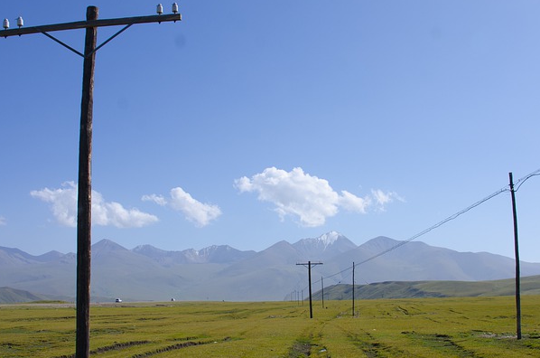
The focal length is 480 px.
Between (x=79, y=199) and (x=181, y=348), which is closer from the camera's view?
(x=79, y=199)

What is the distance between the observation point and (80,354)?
1906cm

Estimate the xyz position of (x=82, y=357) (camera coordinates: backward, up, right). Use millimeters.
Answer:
(-19108, -7109, -7375)

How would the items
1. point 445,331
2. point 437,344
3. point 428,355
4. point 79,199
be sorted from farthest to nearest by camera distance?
point 445,331, point 437,344, point 428,355, point 79,199

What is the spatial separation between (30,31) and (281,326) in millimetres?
56479

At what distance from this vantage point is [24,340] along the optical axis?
1994 inches

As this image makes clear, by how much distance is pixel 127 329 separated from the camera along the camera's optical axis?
223ft

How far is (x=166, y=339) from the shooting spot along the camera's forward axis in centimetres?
5126

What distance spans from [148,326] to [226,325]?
40.0 feet

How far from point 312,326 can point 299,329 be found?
6.35 meters

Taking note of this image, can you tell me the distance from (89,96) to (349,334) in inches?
1712

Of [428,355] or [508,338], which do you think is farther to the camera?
[508,338]

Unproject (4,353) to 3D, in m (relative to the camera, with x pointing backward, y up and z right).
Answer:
(-41.03, -14.71, -22.14)

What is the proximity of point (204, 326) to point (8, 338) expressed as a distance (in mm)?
27662

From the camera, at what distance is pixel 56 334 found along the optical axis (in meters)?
59.6

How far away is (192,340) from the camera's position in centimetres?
5036

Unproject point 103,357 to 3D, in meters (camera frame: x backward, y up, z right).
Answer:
(-37.08, -13.84, -12.76)

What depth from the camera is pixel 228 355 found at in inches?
1387

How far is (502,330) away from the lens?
160 ft

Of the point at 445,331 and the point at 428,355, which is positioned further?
the point at 445,331

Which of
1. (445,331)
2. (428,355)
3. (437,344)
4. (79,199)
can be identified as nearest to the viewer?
(79,199)

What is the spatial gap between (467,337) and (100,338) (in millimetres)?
38927

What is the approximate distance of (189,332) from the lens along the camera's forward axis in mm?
61144
